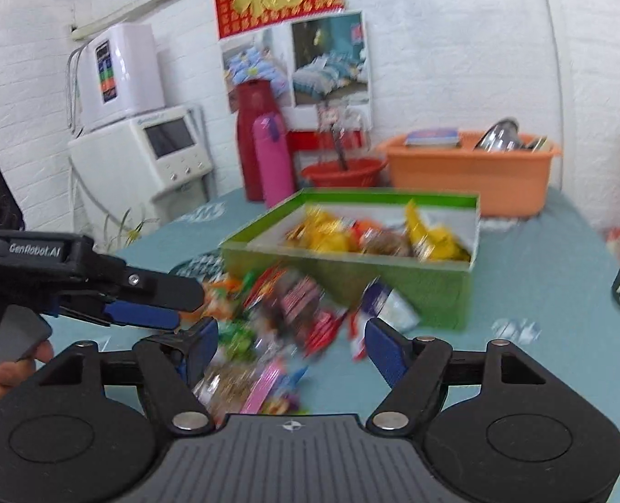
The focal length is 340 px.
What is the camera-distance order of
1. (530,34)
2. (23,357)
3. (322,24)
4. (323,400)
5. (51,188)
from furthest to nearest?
(51,188)
(322,24)
(530,34)
(323,400)
(23,357)

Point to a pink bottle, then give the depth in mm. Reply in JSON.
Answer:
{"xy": [273, 161], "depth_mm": 629}

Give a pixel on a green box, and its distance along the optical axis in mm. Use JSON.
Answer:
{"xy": [360, 280], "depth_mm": 297}

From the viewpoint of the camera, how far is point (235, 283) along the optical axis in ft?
1.232

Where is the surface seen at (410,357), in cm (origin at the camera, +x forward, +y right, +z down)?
(9.4, 3.0, 3.1)

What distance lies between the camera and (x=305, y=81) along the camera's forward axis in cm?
70.7

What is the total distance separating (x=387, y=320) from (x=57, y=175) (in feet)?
3.761

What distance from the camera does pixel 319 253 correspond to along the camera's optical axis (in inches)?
12.23

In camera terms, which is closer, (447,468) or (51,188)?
(447,468)

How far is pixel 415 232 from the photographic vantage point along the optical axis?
30.9cm

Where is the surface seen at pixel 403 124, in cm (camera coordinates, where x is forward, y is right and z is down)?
(68.6, 20.5, -27.5)

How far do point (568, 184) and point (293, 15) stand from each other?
0.725 metres

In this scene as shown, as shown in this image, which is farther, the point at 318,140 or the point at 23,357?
the point at 318,140

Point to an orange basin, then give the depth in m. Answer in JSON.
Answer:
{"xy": [470, 175], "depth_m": 0.448}

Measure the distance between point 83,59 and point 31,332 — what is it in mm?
955

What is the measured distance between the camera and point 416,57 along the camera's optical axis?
608 millimetres

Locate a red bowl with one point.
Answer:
(339,174)

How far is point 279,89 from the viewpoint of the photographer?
74.1cm

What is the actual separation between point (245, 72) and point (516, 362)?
0.854 metres

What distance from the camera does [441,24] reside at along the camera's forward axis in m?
0.550

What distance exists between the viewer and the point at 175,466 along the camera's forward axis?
4.4cm
